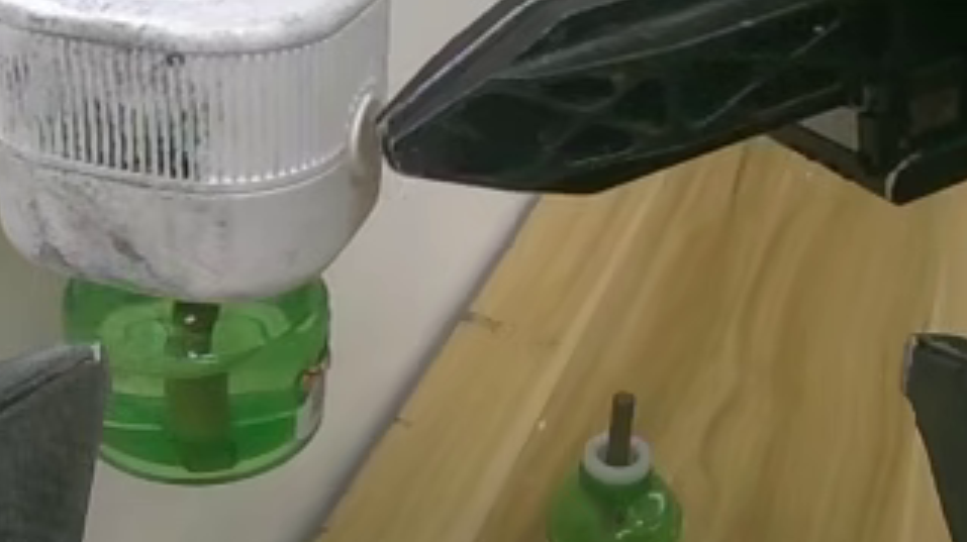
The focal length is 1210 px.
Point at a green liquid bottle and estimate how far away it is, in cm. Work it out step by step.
Position in the image: (616, 510)
Opposite edges: (553, 501), (677, 501)
Apparent span = 677 - 553 = 124 px
Physical span ~ 4.0 cm
Distance from the camera = focal length * physical span / apparent span = 1210 * 4.0 / 124 = 39.0 cm
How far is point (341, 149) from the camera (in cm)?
16.4
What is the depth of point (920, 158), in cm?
18.0
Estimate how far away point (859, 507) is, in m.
0.42
